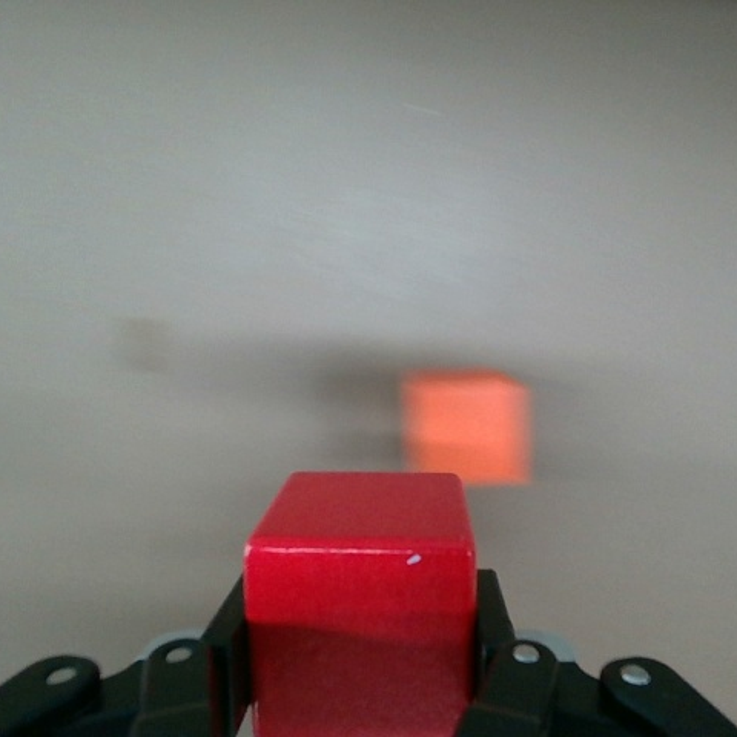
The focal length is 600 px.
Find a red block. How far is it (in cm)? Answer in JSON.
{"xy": [358, 559], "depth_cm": 12.6}
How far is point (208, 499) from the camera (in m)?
0.337
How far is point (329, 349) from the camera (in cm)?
32.8
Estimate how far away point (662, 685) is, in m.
0.103
